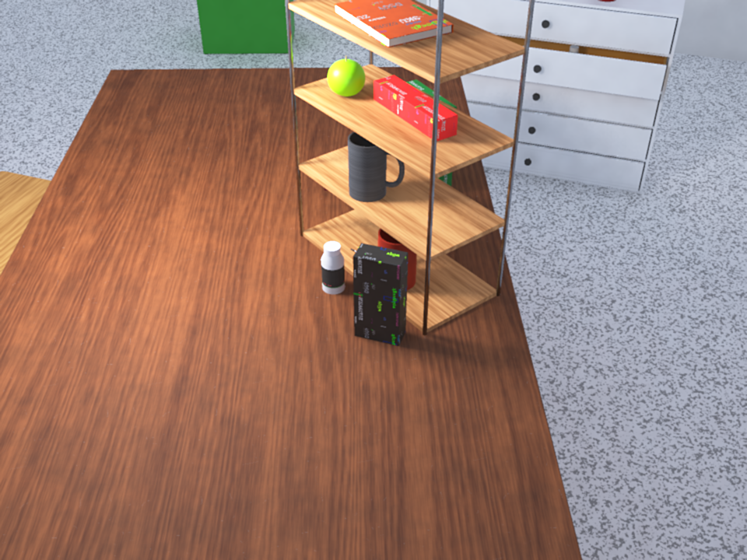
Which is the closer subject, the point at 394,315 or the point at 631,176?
the point at 394,315

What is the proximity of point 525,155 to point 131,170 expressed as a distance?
169.1 centimetres

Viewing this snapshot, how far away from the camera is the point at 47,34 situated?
14.278 ft

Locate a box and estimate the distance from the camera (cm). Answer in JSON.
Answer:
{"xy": [414, 106], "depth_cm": 139.9}

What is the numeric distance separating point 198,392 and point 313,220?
53.4 cm

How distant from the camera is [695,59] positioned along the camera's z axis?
161.43 inches

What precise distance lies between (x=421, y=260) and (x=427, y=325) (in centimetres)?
19.4

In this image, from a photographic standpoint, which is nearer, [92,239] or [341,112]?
[341,112]

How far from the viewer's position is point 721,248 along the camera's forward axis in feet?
9.35

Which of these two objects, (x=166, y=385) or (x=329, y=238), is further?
(x=329, y=238)

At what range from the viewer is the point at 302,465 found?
1.26m

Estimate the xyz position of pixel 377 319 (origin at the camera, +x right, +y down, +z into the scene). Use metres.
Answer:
(0.007, 0.068, 1.449)

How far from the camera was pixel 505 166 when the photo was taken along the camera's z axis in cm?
323.6

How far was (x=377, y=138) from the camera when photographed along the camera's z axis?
1391mm

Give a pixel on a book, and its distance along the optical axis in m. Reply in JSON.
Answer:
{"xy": [392, 20], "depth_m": 1.339}

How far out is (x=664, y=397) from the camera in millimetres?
2295

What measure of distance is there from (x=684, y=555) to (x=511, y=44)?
1261 mm

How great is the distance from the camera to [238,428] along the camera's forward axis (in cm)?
132.1

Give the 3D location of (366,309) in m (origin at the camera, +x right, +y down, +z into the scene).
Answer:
(-0.013, 0.052, 1.446)
